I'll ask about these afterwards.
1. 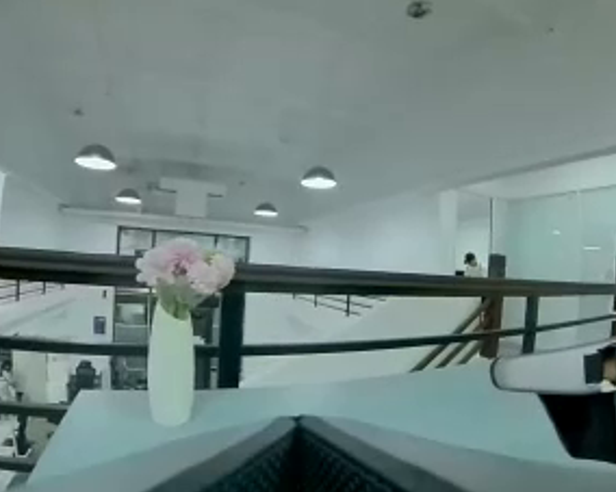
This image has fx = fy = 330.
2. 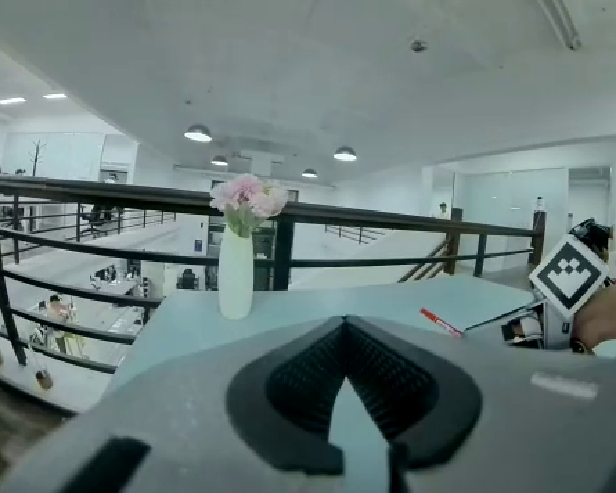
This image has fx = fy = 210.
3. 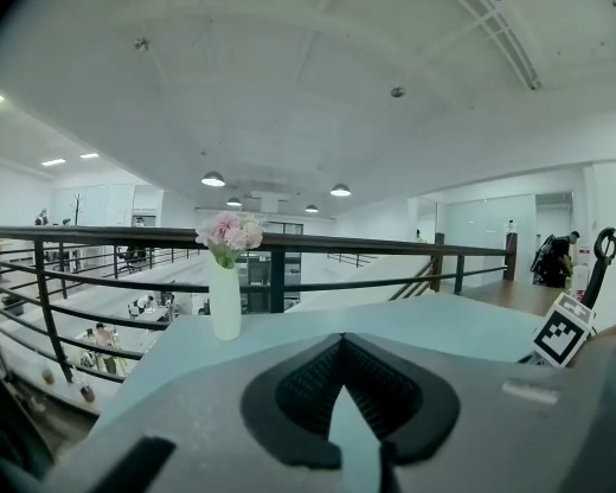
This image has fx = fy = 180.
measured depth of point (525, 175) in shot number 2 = 9 feet
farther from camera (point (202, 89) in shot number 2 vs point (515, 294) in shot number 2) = point (202, 89) in shot number 2
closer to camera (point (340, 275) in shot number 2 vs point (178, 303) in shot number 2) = point (178, 303) in shot number 2
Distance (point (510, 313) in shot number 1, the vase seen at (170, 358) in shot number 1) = 16 feet
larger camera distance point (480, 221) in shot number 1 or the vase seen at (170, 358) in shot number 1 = point (480, 221) in shot number 1
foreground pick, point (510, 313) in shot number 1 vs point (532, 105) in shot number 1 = point (532, 105) in shot number 1
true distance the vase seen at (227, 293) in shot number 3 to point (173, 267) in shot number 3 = 19 feet
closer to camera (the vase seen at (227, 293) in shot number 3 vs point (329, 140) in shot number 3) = the vase seen at (227, 293) in shot number 3
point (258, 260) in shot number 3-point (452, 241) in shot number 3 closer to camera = point (452, 241) in shot number 3
